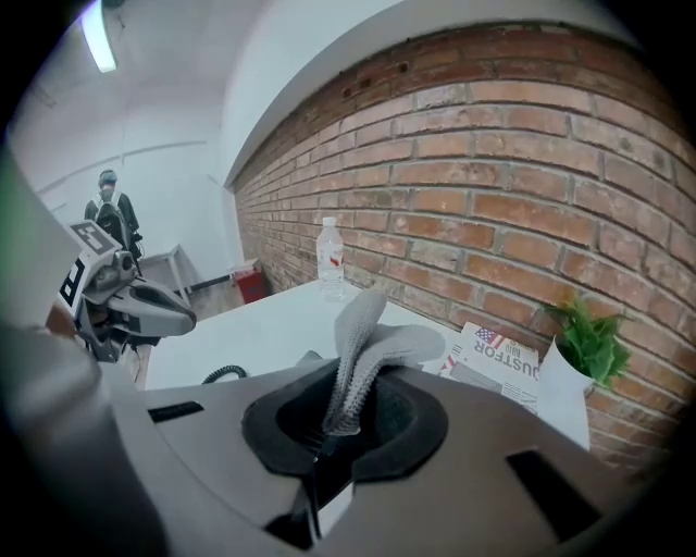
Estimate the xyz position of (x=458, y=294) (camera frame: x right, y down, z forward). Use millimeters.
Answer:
(235, 37, 315)

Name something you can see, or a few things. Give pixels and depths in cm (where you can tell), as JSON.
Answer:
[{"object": "grey cloth", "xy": [375, 343]}, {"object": "water bottle", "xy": [331, 258]}, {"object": "newspaper", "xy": [495, 354], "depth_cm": 21.9}, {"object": "potted plant", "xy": [583, 348]}]

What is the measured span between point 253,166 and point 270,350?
54.93 inches

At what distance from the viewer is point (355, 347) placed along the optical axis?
0.303 feet

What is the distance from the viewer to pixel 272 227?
39.38 inches

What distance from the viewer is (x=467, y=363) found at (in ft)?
0.705

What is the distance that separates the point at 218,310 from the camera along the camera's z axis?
159.3cm

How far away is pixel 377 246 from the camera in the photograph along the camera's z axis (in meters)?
0.441

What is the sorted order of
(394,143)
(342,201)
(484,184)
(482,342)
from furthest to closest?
(342,201), (394,143), (482,342), (484,184)

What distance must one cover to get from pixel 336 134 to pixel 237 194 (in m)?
1.934

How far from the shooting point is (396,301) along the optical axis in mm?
443

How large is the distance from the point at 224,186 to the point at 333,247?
2.453 metres

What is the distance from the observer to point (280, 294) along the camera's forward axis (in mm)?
496

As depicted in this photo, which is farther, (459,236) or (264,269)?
(264,269)

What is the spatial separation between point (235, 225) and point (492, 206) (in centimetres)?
276.5

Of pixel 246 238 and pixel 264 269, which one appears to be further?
pixel 246 238

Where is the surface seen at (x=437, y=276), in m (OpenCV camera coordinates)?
(0.198, 0.000, 0.341)

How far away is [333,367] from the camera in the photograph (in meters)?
0.088
